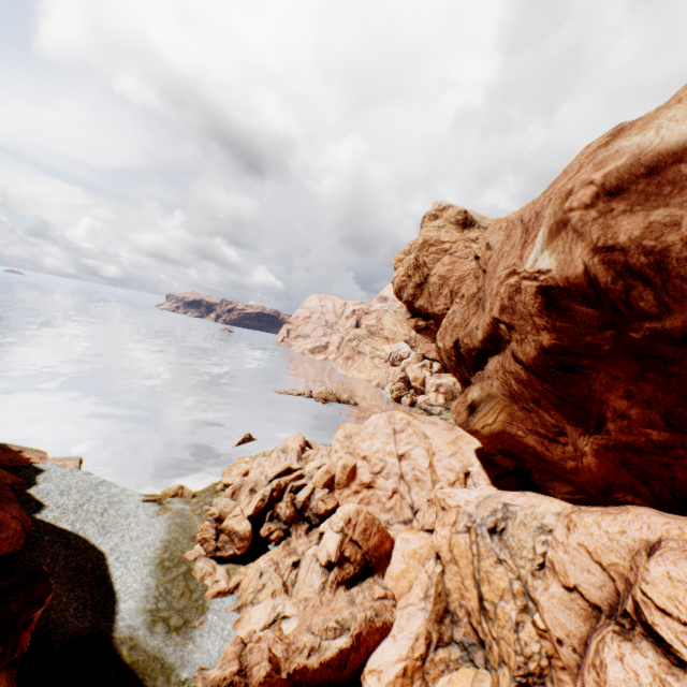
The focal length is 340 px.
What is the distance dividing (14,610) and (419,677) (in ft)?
52.8

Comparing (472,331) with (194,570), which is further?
(194,570)

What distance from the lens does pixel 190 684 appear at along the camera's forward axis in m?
13.8

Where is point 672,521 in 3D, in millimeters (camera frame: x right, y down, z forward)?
(11120, 6004, 11609)

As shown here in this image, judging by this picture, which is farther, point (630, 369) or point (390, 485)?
point (390, 485)

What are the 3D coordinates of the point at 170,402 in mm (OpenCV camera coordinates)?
(-25550, 8622, 50625)

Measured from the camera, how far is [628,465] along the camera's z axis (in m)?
12.7

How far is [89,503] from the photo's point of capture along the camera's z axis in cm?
2336

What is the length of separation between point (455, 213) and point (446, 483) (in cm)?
5300

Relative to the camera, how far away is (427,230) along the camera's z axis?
5875cm

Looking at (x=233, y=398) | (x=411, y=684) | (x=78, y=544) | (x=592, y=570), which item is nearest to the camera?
(x=592, y=570)

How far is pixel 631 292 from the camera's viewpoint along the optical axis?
1012 centimetres

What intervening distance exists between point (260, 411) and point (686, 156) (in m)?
53.1

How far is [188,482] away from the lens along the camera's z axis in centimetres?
3052

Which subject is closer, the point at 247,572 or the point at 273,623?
the point at 273,623

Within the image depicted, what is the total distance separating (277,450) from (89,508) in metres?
13.1

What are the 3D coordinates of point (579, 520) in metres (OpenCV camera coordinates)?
(8.96, 6.71, 13.06)

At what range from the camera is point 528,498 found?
1580cm

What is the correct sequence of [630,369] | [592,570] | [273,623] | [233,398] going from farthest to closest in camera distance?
[233,398] → [273,623] → [592,570] → [630,369]

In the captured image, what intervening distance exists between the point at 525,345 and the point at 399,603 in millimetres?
14710

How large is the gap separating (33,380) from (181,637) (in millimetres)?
48894

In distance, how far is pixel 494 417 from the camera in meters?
16.0

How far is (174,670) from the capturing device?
14.1m
